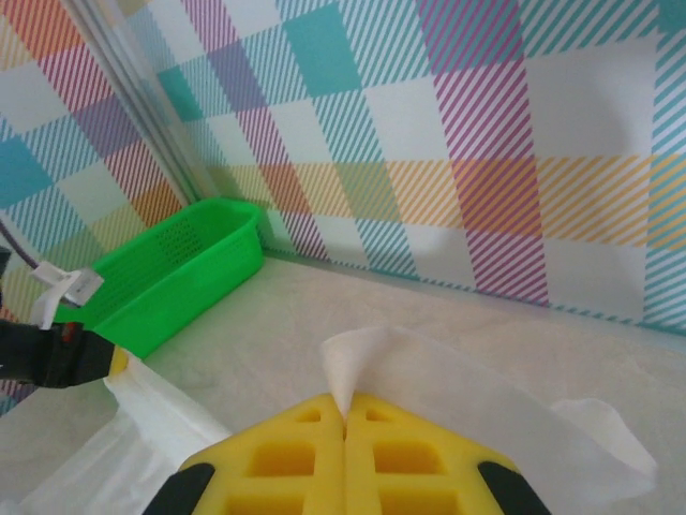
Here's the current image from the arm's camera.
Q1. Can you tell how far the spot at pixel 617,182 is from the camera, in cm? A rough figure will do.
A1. about 35cm

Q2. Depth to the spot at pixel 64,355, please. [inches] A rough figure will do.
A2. about 16in

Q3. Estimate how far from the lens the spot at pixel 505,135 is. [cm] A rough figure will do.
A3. about 39cm

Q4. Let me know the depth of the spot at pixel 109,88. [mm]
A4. about 750mm

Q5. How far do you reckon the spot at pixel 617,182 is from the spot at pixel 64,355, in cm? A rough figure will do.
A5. about 54cm

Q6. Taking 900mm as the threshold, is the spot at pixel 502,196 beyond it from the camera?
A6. no

